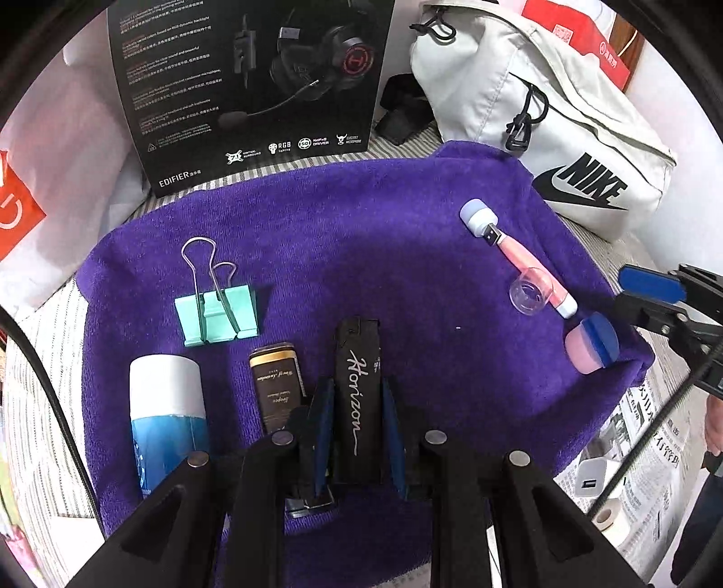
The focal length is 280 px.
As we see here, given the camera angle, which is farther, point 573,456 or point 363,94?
point 363,94

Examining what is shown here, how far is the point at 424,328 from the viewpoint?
0.149 meters

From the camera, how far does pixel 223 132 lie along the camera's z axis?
0.167 metres

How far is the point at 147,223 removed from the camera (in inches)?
5.04

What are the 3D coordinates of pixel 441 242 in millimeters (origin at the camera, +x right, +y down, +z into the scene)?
(59, -50, 182)

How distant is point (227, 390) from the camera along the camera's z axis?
4.77 inches

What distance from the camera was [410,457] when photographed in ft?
0.234

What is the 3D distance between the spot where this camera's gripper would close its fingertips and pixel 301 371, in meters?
0.027

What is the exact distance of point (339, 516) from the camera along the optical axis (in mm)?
99

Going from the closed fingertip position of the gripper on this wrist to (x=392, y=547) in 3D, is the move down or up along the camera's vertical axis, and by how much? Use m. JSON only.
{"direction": "down", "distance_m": 0.072}

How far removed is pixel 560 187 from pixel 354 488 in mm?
303

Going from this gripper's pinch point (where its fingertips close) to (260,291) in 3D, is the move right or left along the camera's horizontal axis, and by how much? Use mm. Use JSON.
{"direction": "left", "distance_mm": 54}

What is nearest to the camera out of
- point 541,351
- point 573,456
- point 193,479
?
point 193,479

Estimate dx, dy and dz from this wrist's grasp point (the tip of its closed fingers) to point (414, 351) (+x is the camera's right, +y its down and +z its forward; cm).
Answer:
(3.0, -1.5, 1.1)

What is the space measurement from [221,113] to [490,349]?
25.2cm

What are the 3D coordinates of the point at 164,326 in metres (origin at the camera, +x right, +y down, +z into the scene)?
(-0.109, 0.007, 0.130)

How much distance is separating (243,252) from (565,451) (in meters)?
0.234

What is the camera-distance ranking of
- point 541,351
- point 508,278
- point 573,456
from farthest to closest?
point 508,278 > point 541,351 > point 573,456

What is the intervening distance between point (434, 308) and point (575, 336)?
4.06 inches

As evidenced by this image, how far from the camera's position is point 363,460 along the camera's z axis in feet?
0.337

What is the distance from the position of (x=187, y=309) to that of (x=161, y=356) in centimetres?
3.4

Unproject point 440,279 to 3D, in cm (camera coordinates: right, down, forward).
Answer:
(5.2, -2.1, 16.6)

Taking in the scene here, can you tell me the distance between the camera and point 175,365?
95 millimetres

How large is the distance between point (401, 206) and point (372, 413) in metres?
0.145

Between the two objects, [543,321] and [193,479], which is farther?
[543,321]

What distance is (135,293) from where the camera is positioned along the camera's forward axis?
0.125 m
